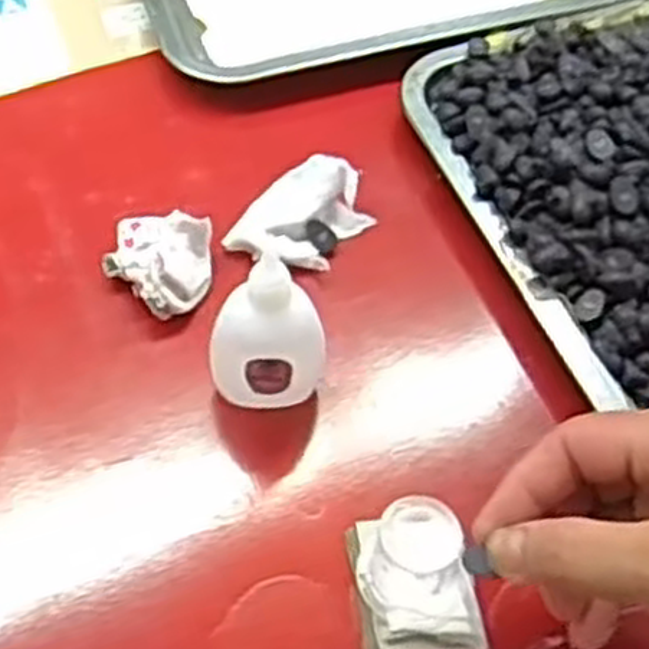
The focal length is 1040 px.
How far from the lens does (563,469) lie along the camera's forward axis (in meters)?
0.352

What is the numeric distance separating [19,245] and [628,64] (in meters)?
0.313

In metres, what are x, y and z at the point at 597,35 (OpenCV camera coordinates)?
(0.139, -0.150, 0.546)

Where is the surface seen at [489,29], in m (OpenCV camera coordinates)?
(0.086, -0.155, 0.549)

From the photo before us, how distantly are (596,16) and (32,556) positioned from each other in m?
0.395

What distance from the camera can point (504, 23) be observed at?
555 mm

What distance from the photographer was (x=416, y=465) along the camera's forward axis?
43.3 cm

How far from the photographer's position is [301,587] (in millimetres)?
401

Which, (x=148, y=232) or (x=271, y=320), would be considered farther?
(x=148, y=232)

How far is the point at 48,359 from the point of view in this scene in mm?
449

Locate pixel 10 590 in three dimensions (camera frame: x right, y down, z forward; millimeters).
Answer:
(-118, 99, 390)

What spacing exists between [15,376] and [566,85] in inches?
11.69

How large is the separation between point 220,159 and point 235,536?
7.63 inches

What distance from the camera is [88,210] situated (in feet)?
1.617

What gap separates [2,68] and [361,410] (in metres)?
0.277

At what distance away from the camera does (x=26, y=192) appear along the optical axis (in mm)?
495

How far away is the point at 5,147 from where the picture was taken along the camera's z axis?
0.509 meters

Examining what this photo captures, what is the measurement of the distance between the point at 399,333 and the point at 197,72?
0.180m

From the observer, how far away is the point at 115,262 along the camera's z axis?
0.461 meters

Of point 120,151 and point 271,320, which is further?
point 120,151
